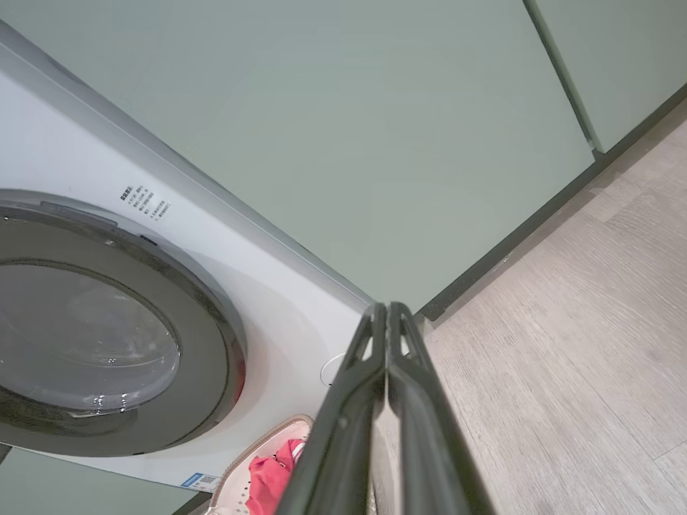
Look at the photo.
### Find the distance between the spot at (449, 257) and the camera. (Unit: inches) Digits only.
23.1

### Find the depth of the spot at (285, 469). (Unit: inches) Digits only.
22.9

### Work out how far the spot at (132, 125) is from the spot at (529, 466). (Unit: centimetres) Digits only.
65.2

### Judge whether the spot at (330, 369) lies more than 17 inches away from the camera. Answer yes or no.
Yes.

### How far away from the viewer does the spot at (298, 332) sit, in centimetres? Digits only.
60.1

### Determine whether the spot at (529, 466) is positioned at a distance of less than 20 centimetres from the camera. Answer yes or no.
No.

